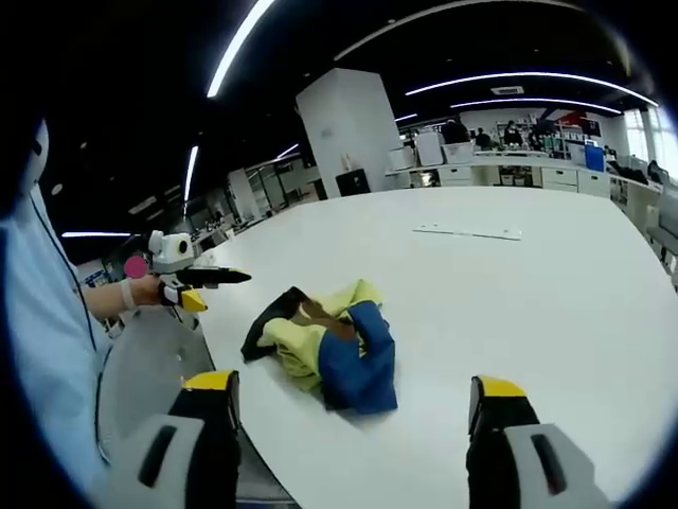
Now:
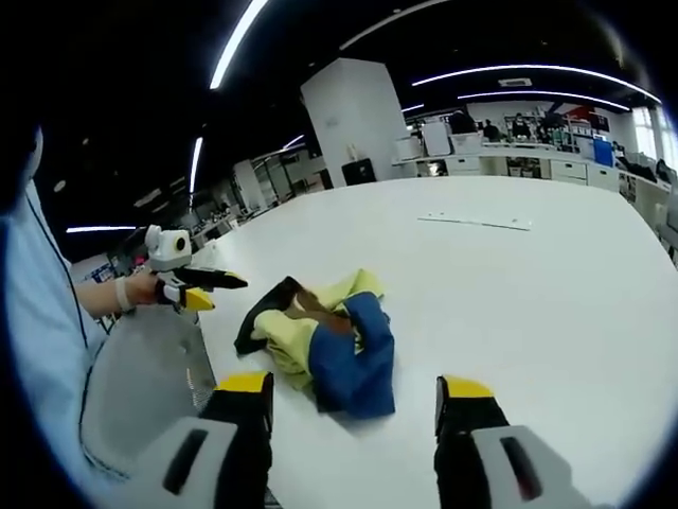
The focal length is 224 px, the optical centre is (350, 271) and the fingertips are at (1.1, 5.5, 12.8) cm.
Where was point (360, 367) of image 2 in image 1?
[365, 368]
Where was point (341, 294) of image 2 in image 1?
[344, 302]
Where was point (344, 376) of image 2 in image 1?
[351, 377]
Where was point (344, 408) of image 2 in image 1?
[352, 406]
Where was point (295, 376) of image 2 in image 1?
[302, 379]
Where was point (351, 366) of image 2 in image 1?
[356, 367]
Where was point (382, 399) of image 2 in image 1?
[384, 397]
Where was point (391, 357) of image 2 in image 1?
[392, 359]
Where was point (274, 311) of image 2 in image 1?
[281, 319]
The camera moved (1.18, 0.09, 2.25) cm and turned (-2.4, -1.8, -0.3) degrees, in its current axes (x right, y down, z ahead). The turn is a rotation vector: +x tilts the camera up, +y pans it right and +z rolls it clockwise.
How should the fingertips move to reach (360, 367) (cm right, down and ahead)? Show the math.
Match in image 1: (365, 368)
Lens distortion: small
With the camera's turn undone = (365, 368) rotated by (2.4, 1.8, 0.3) degrees = (371, 357)
Parallax in x = 371 - 360 = 11 px
Pixels from centre = 371 - 350 = 21 px
Depth = (focal length · move right - pixels from centre · move ahead) / parallax = (224 · 1.18 - 21 · 2.25) / 11 = (264.32 - 47.25) / 11 = 217.07 / 11 = 19.7 cm
Right of the camera ≈ 0.9 cm
Down from the camera ≈ 9.0 cm
Offset = (right, down, depth) - fingertips = (0.9, 9.0, 19.7) - (1.1, 5.5, 12.8) = (-0.2, 3.5, 6.9) cm
Would closing now pinch that exact spot? no
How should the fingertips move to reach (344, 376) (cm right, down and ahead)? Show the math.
Match in image 1: (351, 377)
Lens distortion: small
With the camera's turn undone = (351, 377) rotated by (2.4, 1.8, 0.3) degrees = (357, 366)
Parallax in x = 357 - 344 = 13 px
Pixels from centre = 357 - 350 = 7 px
Depth = (focal length · move right - pixels from centre · move ahead) / parallax = (224 · 1.18 - 7 · 2.25) / 13 = (264.32 - 15.75) / 13 = 248.57 / 13 = 19.1 cm
Right of the camera ≈ -0.6 cm
Down from the camera ≈ 9.8 cm
Offset = (right, down, depth) - fingertips = (-0.6, 9.8, 19.1) - (1.1, 5.5, 12.8) = (-1.7, 4.3, 6.3) cm
Would closing now pinch that exact spot? no
